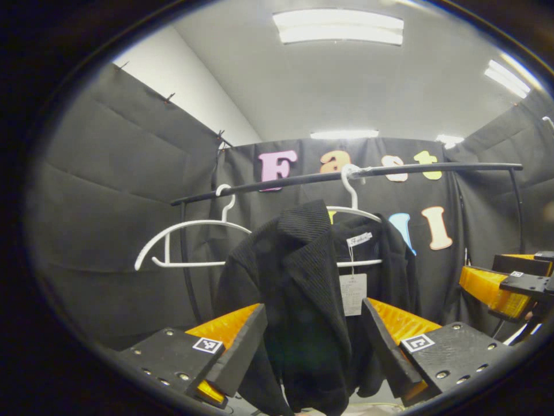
Measured from the camera, the black rail at pixel <318, 179> is 344 millimetres away.
The straight-line distance between the black rail at pixel <318, 179> and the spot at <430, 193> is 938 millimetres.
A string stretched from the spot at <326, 319> to the black jacket at pixel <301, 271> would measure 77 millimetres.
The paper tag at pixel <352, 293> and the spot at <262, 107> are 2703 millimetres apart.
Of the spot at <304, 197> and the paper tag at pixel <352, 293>, the one sitting further away is the spot at <304, 197>.
The distance of the spot at <426, 122> from the spot at <261, 306> is about 2974 millimetres.
